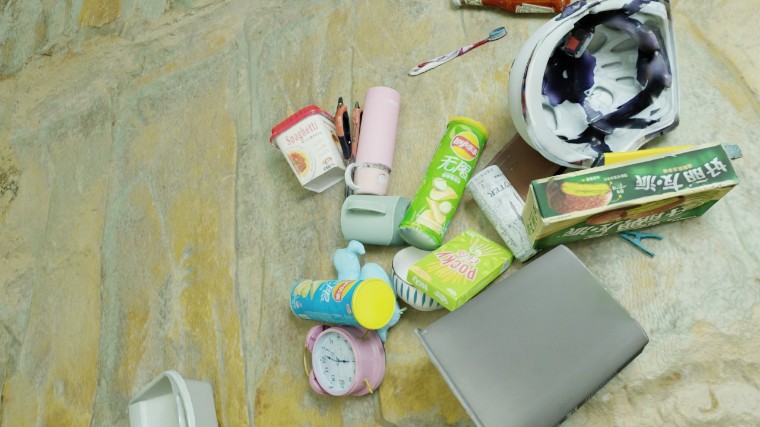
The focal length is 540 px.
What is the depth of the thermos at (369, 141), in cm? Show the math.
Edge pixels: (384, 86), (363, 194)
Real size across the view ≈ 19.4 cm
Size in the image = √((384 - 363)² + (194 - 86)²) = 110 px
Distance = focal length · real size / size in the image = 540 · 19.4 / 110 = 95.2 cm
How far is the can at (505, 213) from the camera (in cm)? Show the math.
Edge pixels: (477, 172), (535, 254)
Real size across the view ≈ 15.0 cm
Size in the image = √((535 - 477)² + (254 - 172)²) = 100 px
Distance = focal length · real size / size in the image = 540 · 15.0 / 100 = 81.0 cm
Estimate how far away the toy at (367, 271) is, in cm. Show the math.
Edge pixels: (342, 248), (396, 324)
Real size across the view ≈ 15.1 cm
Size in the image = √((396 - 342)² + (324 - 248)²) = 93 px
Distance = focal length · real size / size in the image = 540 · 15.1 / 93 = 87.7 cm
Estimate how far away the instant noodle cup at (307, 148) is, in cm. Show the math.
Edge pixels: (293, 113), (338, 182)
Real size across the view ≈ 15.0 cm
Size in the image = √((338 - 293)² + (182 - 113)²) = 82 px
Distance = focal length · real size / size in the image = 540 · 15.0 / 82 = 98.8 cm
